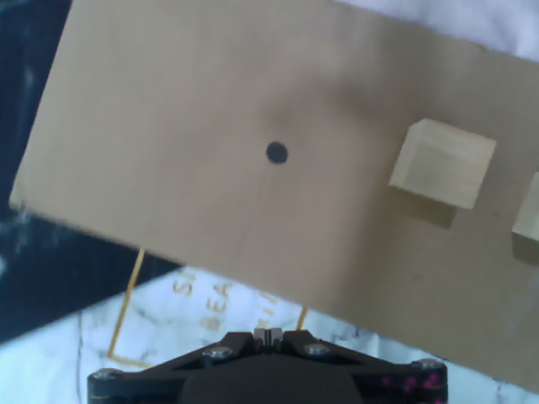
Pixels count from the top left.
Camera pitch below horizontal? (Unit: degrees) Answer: 87°.
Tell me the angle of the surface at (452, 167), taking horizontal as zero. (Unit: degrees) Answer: 3°.
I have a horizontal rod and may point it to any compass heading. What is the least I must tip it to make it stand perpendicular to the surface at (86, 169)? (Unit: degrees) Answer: 89°.
